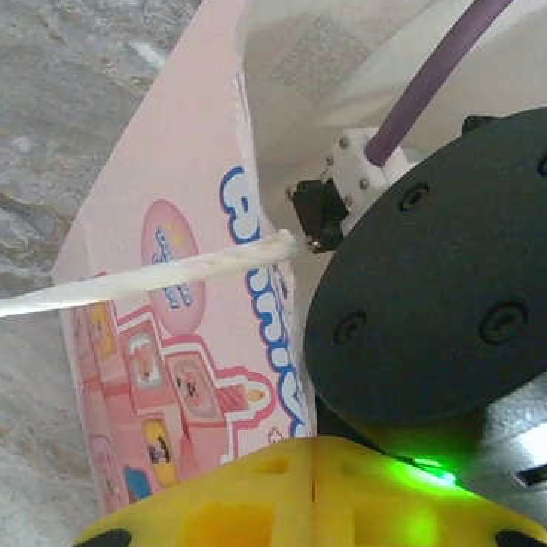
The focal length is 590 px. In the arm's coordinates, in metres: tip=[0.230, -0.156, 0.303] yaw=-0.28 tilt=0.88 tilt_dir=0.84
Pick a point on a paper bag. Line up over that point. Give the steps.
Paper bag: at (198, 378)
Where the gripper would land: (311, 473)
Error right in the image ≈ 0.001 m
Error up in the image ≈ 0.022 m
Image right, in the arm's axes = (cos(yaw), sin(yaw)) = (cos(-0.28), sin(-0.28)) = (0.961, -0.276)
Image up, in the arm's axes = (-sin(yaw), cos(yaw)) = (0.276, 0.961)
Move = error right × image right + error up × image up = 0.001 × (0.961, -0.276) + 0.022 × (0.276, 0.961) = (0.007, 0.021) m
New position = tip + move = (0.230, -0.156) + (0.007, 0.021) = (0.237, -0.135) m
Length of the move = √(0.007² + 0.021²) = 0.022 m
Lined up to begin with (within 0.02 m)? 0.022 ≥ 0.02, so no
